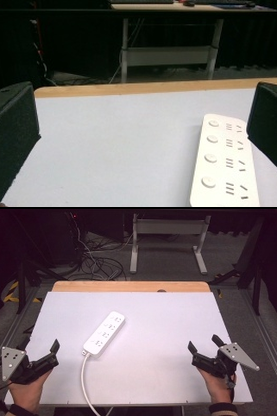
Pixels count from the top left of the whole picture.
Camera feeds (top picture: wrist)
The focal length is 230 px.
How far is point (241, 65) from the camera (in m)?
2.732
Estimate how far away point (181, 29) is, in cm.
241.4
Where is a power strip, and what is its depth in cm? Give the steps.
Position in the image: (223, 171)
Edge pixels: (194, 171), (254, 171)
Size in pixels = 254 - 194 = 60 px
Physical size ≈ 7.4 cm
Distance from the camera = focal length × physical size / size in pixels = 230 × 7.4 / 60 = 28.4 cm
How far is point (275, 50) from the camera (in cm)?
265.7
